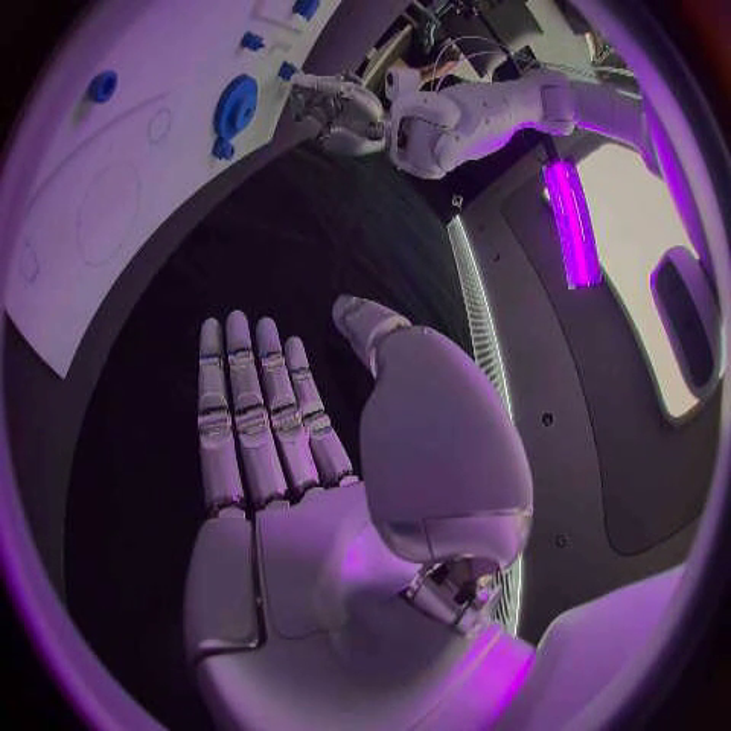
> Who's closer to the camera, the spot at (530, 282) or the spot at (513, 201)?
the spot at (530, 282)
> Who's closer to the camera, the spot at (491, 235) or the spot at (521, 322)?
the spot at (521, 322)
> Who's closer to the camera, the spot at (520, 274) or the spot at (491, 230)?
the spot at (520, 274)
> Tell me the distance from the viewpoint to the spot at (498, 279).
1.88 metres
